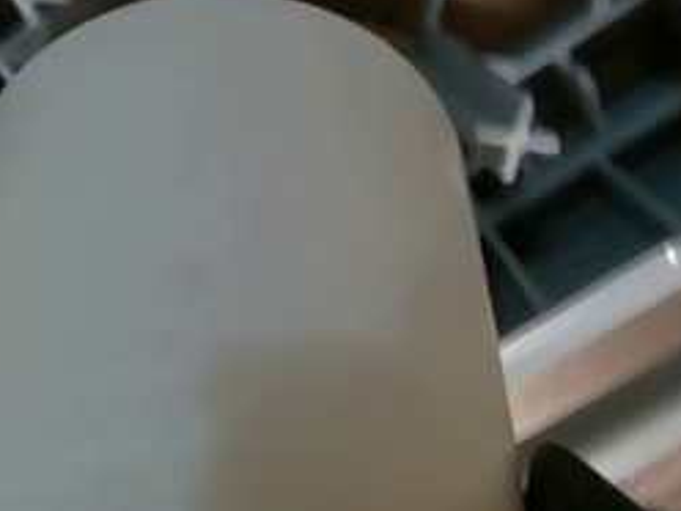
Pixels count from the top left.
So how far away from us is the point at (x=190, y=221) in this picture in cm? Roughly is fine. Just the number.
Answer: 9
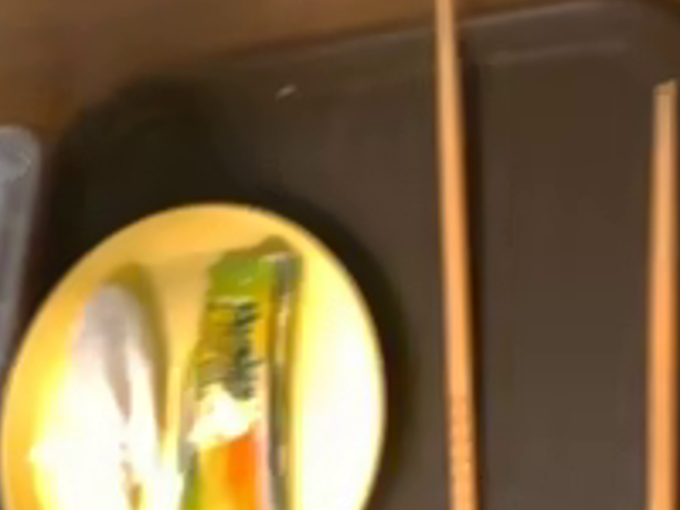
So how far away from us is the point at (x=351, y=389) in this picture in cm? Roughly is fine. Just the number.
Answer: 43
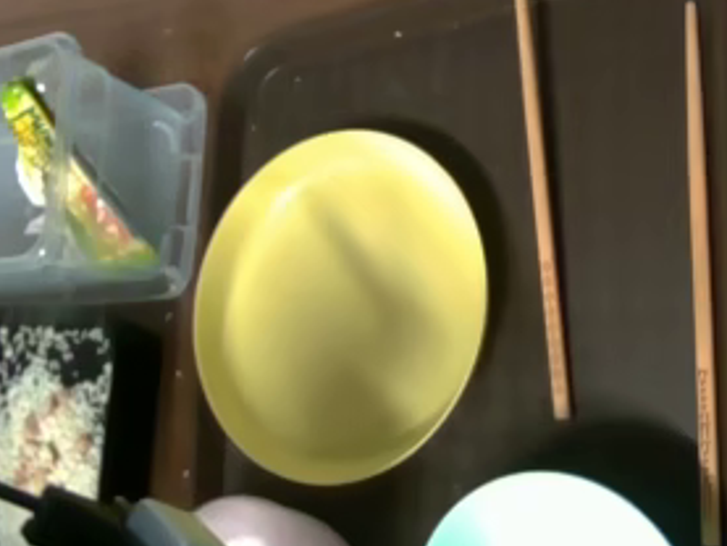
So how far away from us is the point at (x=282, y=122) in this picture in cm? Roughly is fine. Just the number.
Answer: 51
